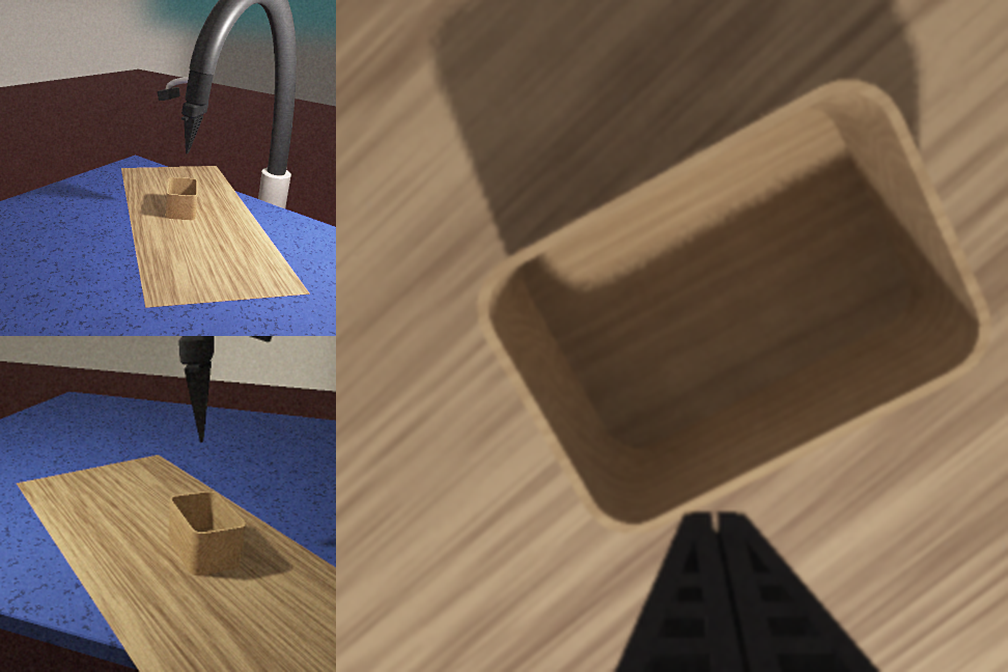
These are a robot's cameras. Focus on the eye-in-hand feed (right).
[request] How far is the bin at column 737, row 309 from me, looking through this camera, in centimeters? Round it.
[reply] 29 centimeters
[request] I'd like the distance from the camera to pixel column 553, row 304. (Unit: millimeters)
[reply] 290 millimeters
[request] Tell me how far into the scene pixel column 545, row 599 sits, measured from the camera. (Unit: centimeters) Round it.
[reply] 31 centimeters
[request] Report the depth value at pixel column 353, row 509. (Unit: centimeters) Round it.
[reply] 30 centimeters
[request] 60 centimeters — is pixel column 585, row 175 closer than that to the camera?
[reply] yes
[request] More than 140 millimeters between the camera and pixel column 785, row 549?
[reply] yes
